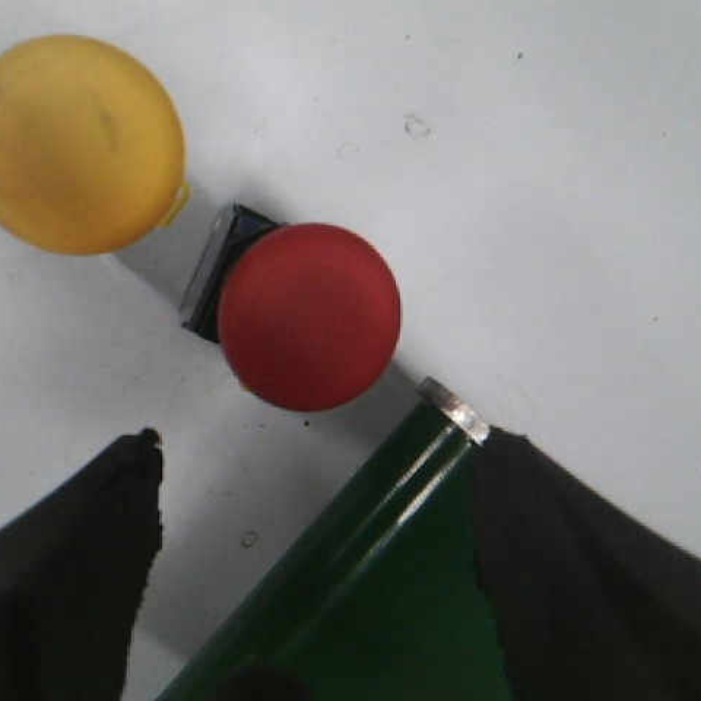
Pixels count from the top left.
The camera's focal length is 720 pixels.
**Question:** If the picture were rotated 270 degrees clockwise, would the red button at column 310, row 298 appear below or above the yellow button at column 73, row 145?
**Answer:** above

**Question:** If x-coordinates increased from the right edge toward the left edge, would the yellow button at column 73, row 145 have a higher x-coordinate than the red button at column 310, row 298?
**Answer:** yes

